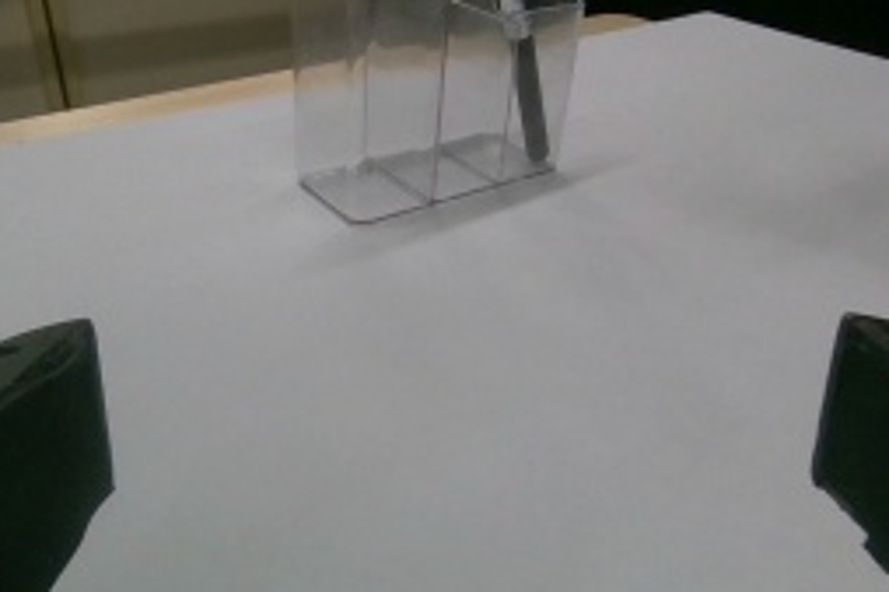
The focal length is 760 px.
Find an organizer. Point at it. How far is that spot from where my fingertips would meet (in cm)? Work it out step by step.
Where the fingertips would meet: pixel (450, 348), depth ~ 11.4 cm
Organizer: pixel (418, 82), depth ~ 31.8 cm
Forward = object depth - fingertip depth = 31.8 - 11.4 = 20.4 cm
Right of the fingertips ~ 0.4 cm
Down from the fingertips ~ -9.8 cm
Straight-line distance = sqrt(forward**2 + right**2 + down**2) = sqrt(20.4**2 + 0.4**2 + (-9.8)**2) = 22.6 cm
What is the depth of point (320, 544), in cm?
20.0
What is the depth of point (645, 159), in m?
0.42
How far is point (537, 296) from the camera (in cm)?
30.0
